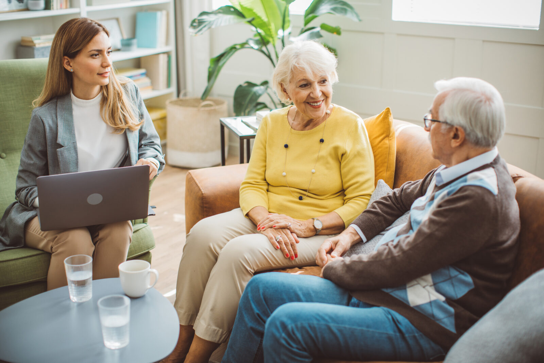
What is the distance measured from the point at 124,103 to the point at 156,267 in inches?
34.4

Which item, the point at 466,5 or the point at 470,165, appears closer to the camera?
the point at 470,165

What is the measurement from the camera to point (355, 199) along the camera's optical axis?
169 centimetres

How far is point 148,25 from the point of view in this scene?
377 cm

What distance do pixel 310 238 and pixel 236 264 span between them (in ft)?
0.91

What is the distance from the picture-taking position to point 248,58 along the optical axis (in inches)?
152

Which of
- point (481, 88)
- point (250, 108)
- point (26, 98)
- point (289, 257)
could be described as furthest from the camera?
point (250, 108)

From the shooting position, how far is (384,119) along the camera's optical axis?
1820 mm

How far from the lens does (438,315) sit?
117 cm

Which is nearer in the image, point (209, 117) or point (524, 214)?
point (524, 214)

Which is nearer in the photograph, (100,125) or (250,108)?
(100,125)

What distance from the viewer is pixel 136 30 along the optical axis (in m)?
3.85

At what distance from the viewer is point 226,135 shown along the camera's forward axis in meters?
3.80

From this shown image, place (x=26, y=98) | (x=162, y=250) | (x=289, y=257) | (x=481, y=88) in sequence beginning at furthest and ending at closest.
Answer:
(x=162, y=250) > (x=26, y=98) > (x=289, y=257) > (x=481, y=88)

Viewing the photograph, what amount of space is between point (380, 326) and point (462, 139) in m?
0.50

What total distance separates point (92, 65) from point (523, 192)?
1.50 m

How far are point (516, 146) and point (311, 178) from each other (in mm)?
1718

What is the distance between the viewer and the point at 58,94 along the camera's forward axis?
184cm

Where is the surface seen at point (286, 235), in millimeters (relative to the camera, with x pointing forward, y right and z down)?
(1625, 49, 185)

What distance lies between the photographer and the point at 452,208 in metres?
1.13

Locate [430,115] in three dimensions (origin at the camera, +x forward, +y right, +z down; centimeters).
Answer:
(125, 41, -17)

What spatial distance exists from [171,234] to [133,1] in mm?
1920

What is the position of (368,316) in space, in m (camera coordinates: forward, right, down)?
(1.20, 0.24, 0.34)
